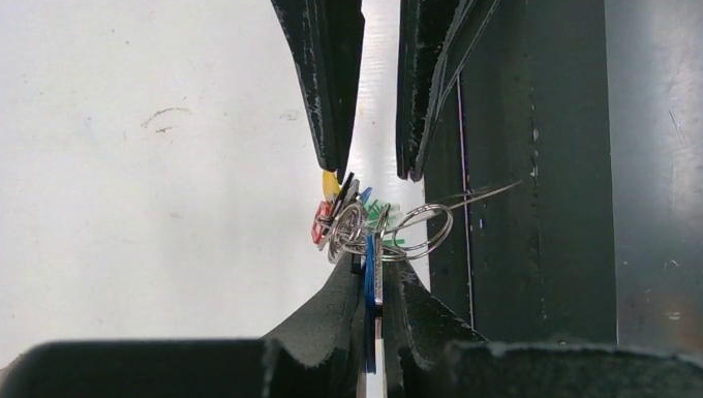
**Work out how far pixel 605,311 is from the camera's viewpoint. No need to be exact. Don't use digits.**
thirty-eight centimetres

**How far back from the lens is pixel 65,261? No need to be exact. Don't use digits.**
forty-two centimetres

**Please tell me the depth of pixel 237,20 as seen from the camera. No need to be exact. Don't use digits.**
forty-one centimetres

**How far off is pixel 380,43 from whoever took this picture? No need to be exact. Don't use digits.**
forty centimetres

